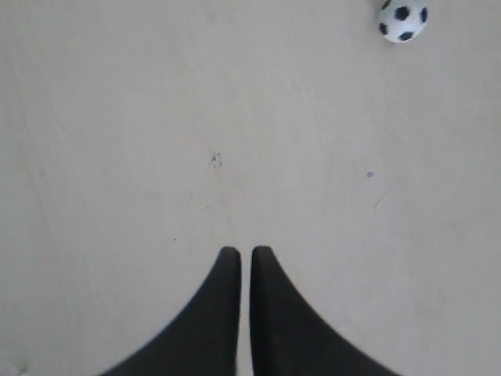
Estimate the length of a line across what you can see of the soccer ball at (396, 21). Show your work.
Physical size ≈ 4.1 cm
Opposite edges: (377, 21), (427, 21)
Apparent size = 427 − 377 = 50 px
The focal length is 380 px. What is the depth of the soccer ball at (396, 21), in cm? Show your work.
Depth = focal length × physical size ÷ apparent size = 380 × 4.1 ÷ 50 = 31.2 cm
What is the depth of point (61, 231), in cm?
30.3
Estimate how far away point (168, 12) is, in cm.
31.0
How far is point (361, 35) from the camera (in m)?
0.315
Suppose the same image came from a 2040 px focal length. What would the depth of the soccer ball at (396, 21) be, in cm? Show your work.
Depth = focal length × physical size ÷ apparent size = 2040 × 4.1 ÷ 50 = 167.3 cm
